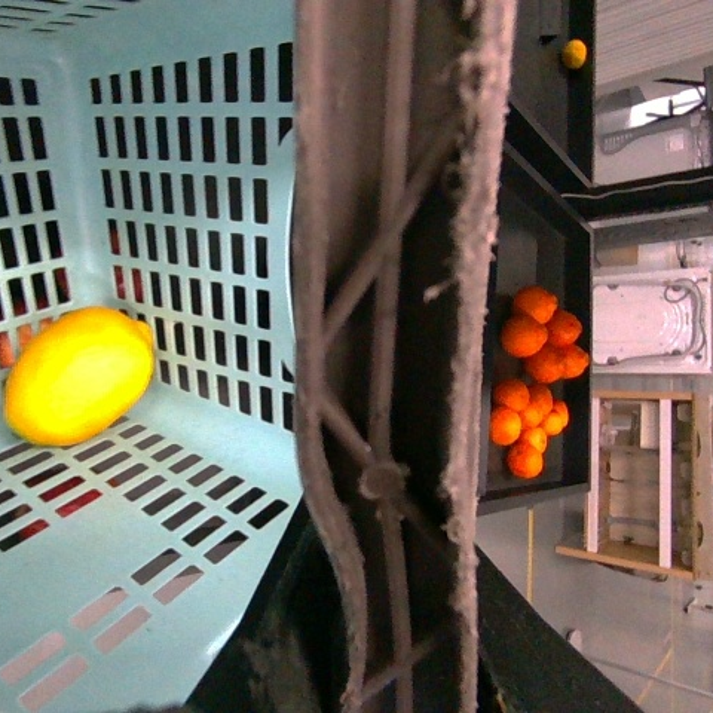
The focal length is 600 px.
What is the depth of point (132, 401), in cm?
18.1
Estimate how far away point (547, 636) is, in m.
0.061
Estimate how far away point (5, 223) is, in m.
0.164
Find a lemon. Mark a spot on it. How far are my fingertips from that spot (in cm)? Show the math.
Where the fingertips would meet: at (364, 472), depth: about 10.2 cm
Lemon: at (79, 376), depth: about 16.7 cm
Ahead = object depth - fingertip depth = 16.7 - 10.2 = 6.5 cm
Right of the fingertips: about -7.4 cm
Down from the fingertips: about -1.5 cm
Straight-line distance = sqrt(ahead^2 + right^2 + down^2) = sqrt(6.5^2 + (-7.4)^2 + (-1.5)^2) = 10.0 cm
